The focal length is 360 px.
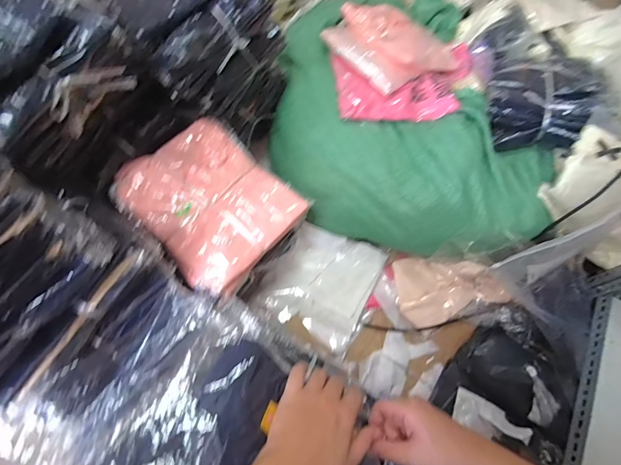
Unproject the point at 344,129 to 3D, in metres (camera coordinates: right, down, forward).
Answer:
(0.072, -0.218, 0.737)

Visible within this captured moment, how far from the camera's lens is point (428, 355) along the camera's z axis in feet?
2.470

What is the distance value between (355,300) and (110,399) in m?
0.508

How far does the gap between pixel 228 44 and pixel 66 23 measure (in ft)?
0.754

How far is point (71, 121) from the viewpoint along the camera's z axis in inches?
19.96

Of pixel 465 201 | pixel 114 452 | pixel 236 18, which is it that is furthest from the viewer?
pixel 465 201

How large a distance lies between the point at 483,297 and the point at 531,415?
224 millimetres

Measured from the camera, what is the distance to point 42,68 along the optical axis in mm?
446

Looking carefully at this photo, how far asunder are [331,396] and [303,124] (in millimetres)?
549

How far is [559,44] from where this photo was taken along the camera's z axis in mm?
895

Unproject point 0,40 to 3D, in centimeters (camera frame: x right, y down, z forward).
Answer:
(-36.2, -22.6, 40.2)

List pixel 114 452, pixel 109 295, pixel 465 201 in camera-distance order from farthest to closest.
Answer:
pixel 465 201 > pixel 109 295 > pixel 114 452

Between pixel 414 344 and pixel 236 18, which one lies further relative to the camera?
pixel 414 344

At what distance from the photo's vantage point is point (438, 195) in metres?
0.677

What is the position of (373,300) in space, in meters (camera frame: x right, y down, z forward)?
(0.138, 0.146, 0.781)

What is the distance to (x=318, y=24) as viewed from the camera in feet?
2.692

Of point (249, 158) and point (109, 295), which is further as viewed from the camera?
point (249, 158)

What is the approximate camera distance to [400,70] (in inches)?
30.95

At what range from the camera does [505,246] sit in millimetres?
676

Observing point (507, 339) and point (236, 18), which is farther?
point (507, 339)

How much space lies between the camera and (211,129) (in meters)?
0.665

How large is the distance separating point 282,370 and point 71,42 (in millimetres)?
500

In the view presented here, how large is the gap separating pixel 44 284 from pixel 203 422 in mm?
213
